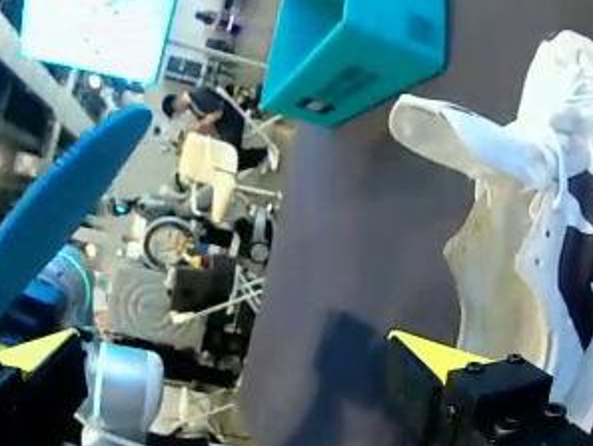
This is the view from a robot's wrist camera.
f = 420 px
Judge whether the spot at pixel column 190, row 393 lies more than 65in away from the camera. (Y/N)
Y
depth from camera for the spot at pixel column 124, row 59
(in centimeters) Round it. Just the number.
152
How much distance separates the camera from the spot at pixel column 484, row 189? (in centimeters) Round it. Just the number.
24
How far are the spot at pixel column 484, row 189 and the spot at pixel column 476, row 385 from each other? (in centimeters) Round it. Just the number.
19
